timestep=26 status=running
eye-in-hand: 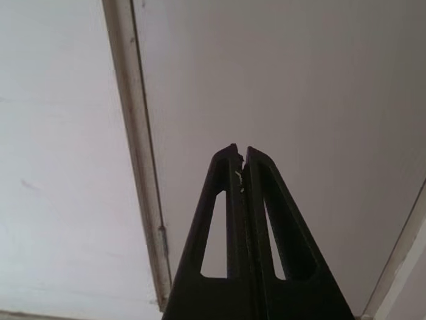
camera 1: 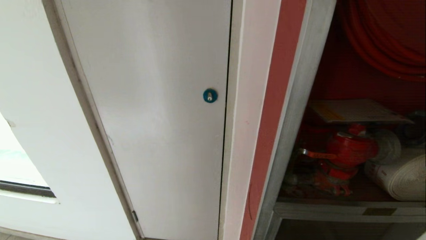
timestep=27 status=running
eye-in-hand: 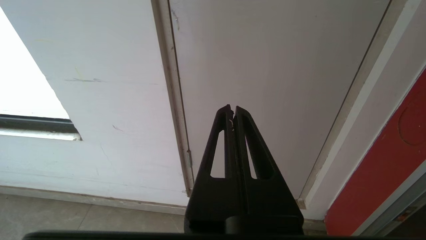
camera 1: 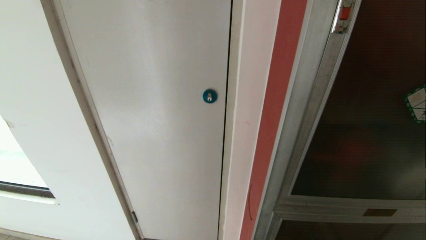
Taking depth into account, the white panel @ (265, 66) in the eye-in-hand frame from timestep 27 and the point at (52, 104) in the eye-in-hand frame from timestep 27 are 843mm apart.
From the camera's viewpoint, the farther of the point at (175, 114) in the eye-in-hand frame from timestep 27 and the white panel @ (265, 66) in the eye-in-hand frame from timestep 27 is the point at (175, 114) in the eye-in-hand frame from timestep 27.
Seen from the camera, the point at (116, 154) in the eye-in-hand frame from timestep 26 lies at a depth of 718mm.
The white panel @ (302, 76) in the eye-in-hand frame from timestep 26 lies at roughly 617mm from the camera.
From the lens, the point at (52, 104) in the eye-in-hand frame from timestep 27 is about 867mm away.
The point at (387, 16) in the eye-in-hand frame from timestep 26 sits 551mm from the camera.
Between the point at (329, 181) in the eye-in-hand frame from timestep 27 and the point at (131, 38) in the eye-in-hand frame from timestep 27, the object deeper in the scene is the point at (329, 181) in the eye-in-hand frame from timestep 27.
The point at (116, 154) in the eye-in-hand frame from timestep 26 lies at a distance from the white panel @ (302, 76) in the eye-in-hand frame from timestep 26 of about 352mm.
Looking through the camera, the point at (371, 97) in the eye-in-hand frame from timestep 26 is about 626mm away.
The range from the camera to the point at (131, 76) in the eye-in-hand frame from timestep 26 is 651mm.
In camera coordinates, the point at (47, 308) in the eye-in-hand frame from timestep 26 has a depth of 1108mm.
